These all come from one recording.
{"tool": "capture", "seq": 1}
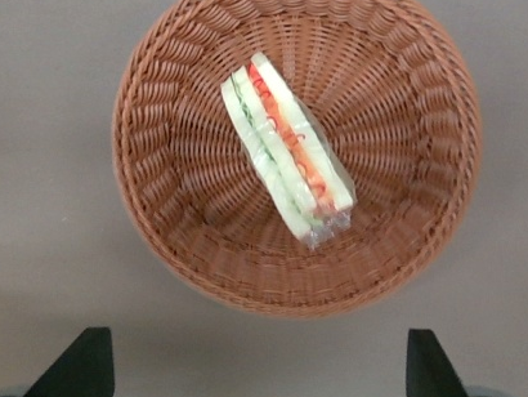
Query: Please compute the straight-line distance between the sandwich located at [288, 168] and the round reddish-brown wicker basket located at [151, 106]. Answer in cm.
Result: approx. 13.5 centimeters
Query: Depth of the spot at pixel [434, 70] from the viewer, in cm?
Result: approx. 37.5 centimeters
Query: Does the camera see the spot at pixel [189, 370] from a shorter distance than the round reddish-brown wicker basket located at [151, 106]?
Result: nope
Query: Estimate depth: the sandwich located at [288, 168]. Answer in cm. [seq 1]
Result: approx. 34.8 centimeters
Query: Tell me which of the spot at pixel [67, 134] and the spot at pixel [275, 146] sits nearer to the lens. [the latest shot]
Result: the spot at pixel [275, 146]
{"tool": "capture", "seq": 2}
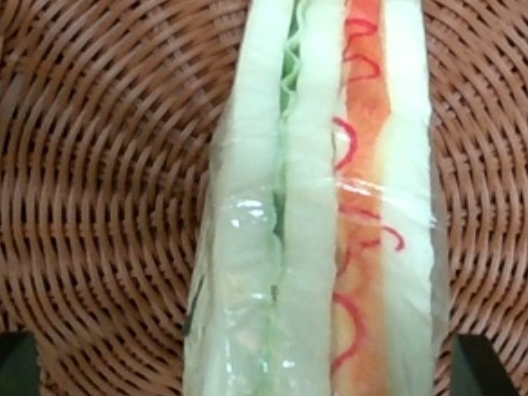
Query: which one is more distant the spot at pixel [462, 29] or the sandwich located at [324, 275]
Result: the spot at pixel [462, 29]
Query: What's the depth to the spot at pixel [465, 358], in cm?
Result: approx. 13.7 centimeters
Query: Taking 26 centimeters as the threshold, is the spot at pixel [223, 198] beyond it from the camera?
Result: nope
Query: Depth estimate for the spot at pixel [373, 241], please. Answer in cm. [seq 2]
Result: approx. 15.9 centimeters
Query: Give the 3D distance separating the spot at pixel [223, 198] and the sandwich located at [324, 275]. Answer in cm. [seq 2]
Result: approx. 3.0 centimeters
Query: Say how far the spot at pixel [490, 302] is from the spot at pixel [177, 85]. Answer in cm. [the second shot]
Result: approx. 13.3 centimeters
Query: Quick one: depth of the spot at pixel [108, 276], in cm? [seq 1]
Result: approx. 50.3 centimeters
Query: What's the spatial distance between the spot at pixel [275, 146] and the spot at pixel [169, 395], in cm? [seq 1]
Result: approx. 32.5 centimeters
